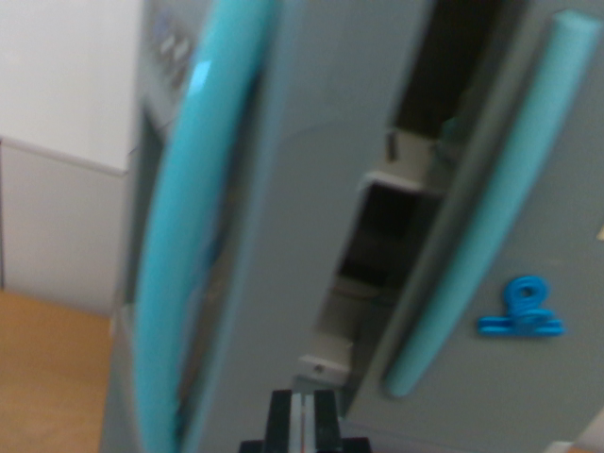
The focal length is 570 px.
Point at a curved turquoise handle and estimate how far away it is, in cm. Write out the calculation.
Location: (184, 226)
Endpoints: (150, 212), (214, 226)
Apparent size = √((214 - 150)² + (226 - 212)²) = 66 px
Physical size ≈ 2.4 cm
Depth = focal length · physical size / apparent size = 570 · 2.4 / 66 = 20.7 cm
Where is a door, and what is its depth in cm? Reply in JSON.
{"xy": [547, 189], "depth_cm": 32.1}
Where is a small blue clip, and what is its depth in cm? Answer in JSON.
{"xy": [522, 309], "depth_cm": 36.1}
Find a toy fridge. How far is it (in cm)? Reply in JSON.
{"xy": [311, 189], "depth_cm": 21.8}
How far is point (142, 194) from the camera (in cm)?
34.7
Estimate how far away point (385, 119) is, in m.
0.211
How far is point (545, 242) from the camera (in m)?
0.340
